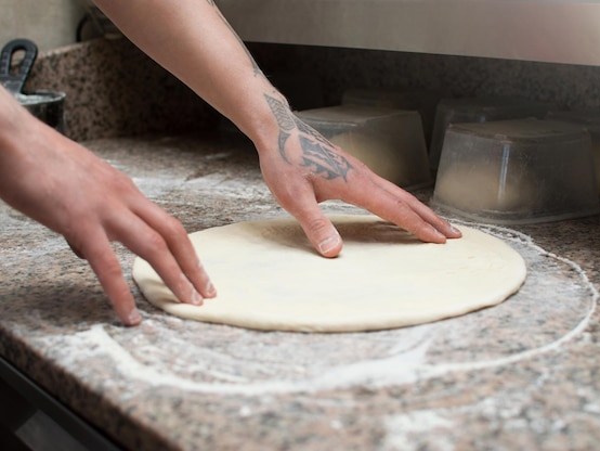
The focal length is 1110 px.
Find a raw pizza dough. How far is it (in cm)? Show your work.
Pixel: (341, 283)
Edges: (137, 280), (523, 273)
Span in the image = √((523 - 137)² + (280 - 273)²) = 386 px
True span ≈ 30.3 cm
Depth = focal length × true span / span in the image = 1110 × 30.3 / 386 = 87.1 cm
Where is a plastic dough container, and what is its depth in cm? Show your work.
Pixel: (517, 171)
Edges: (439, 171), (592, 174)
Span in the image = √((592 - 439)² + (174 - 171)²) = 153 px
True span ≈ 14.7 cm
Depth = focal length × true span / span in the image = 1110 × 14.7 / 153 = 106.6 cm
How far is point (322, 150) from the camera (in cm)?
98.2
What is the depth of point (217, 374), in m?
0.742
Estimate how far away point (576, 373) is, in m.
0.747
